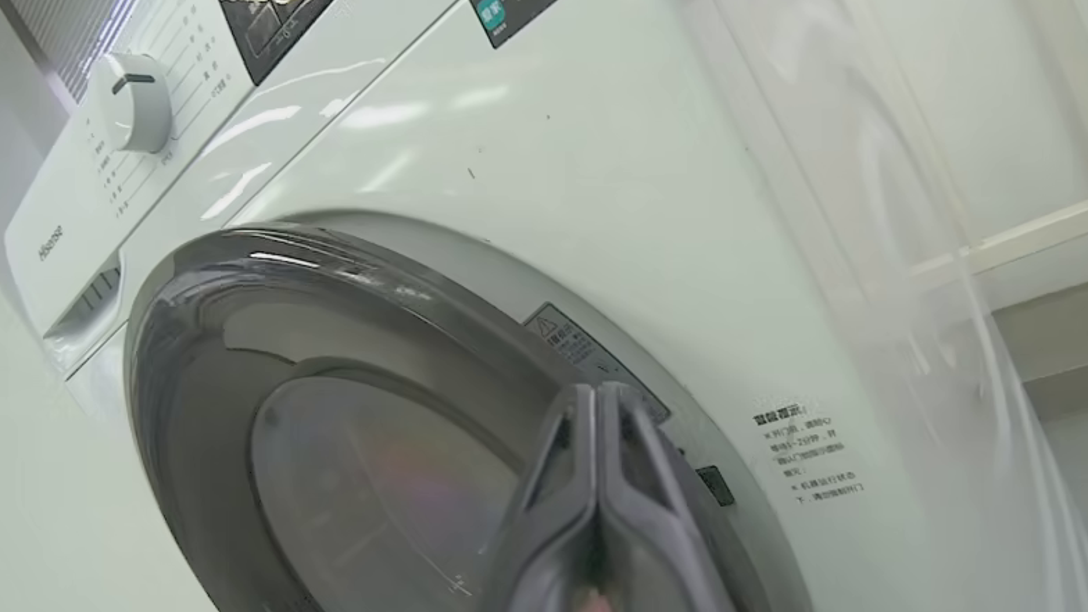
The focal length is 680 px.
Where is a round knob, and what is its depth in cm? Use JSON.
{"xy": [132, 103], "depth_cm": 30.2}
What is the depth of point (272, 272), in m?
0.287
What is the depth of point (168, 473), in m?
0.402
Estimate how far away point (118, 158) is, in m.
0.343
